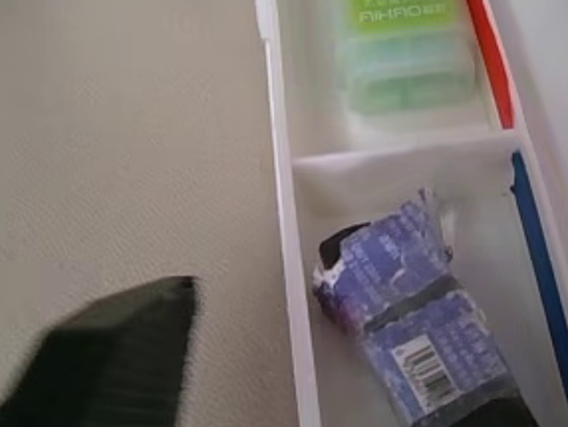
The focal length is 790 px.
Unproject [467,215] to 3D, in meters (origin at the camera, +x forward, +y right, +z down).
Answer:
(0.130, 0.031, 0.000)

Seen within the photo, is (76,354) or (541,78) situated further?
(541,78)

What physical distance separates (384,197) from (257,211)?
0.026 meters

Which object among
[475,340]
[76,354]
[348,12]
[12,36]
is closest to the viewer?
[76,354]

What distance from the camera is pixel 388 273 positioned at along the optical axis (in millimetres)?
113

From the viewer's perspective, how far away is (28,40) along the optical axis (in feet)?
0.575

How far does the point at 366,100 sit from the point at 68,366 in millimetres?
84

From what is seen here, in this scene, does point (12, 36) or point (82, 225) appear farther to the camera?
point (12, 36)

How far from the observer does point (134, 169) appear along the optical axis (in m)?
0.154

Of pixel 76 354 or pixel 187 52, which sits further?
pixel 187 52

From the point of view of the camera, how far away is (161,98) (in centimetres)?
16.1

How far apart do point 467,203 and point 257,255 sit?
38mm

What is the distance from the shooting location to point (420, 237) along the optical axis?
0.115 m

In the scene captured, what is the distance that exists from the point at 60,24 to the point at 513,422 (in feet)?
0.419

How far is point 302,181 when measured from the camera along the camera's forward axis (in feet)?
0.419

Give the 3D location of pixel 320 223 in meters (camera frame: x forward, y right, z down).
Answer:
(0.131, 0.006, 0.002)

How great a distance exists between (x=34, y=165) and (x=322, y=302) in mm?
68

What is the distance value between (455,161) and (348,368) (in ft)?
0.122

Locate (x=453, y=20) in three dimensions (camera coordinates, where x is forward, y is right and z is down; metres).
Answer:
(0.138, 0.031, -0.035)

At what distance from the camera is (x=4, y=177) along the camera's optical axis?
158 millimetres

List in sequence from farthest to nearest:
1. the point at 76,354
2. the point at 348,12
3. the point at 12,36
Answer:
the point at 12,36 → the point at 348,12 → the point at 76,354

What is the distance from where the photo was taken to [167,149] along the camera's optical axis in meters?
0.155

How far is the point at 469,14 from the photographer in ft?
0.464
